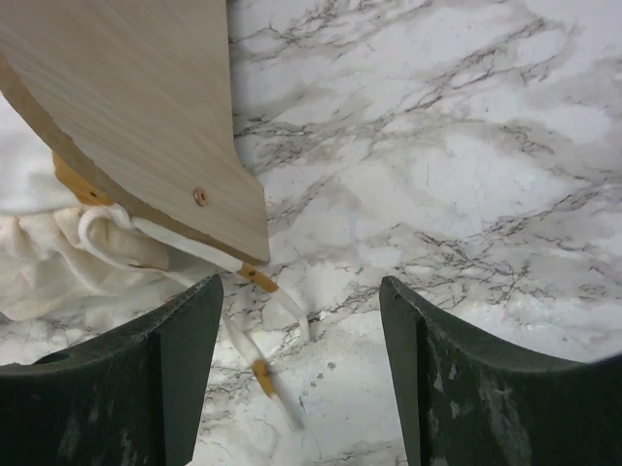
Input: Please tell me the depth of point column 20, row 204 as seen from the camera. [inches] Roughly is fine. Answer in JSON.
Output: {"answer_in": 8}
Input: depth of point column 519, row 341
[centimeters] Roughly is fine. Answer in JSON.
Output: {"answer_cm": 24}
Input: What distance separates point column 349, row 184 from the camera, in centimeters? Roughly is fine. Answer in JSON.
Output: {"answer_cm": 32}
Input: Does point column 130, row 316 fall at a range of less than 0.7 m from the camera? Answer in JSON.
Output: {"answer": true}
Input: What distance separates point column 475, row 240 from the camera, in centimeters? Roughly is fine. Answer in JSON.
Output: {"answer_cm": 27}
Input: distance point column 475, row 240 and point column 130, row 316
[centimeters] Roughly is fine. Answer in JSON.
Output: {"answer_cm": 31}
